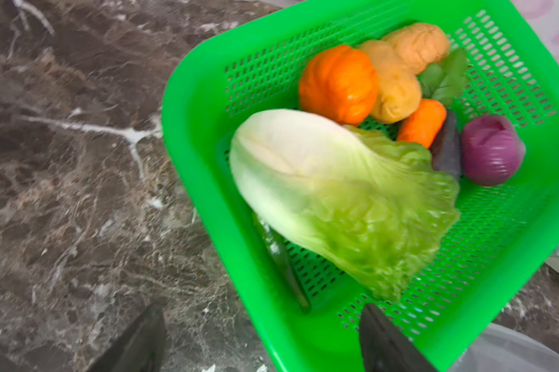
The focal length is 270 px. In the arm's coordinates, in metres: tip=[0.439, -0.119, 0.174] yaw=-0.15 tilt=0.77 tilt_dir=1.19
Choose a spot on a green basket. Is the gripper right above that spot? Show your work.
Green basket: pixel (185, 158)
Going straight down, the gripper lands at: (217, 274)
Gap right in the image ≈ -0.032 m
Gap up in the image ≈ 0.077 m
Image right, in the arm's axes = (cos(yaw), sin(yaw)) = (cos(-0.15), sin(-0.15)) = (0.989, -0.149)
Image up, in the arm's axes = (-sin(yaw), cos(yaw)) = (0.149, 0.989)
Move = gap right * image right + gap up * image up = -0.032 * (0.989, -0.149) + 0.077 * (0.149, 0.989) = (-0.020, 0.081) m
Target = tip + move = (0.439, -0.119) + (-0.020, 0.081) = (0.419, -0.038) m
Distance to move = sqrt((-0.020)^2 + 0.081^2) = 0.083 m
Lined up (within 0.02 m)? 0.083 >= 0.02, so no
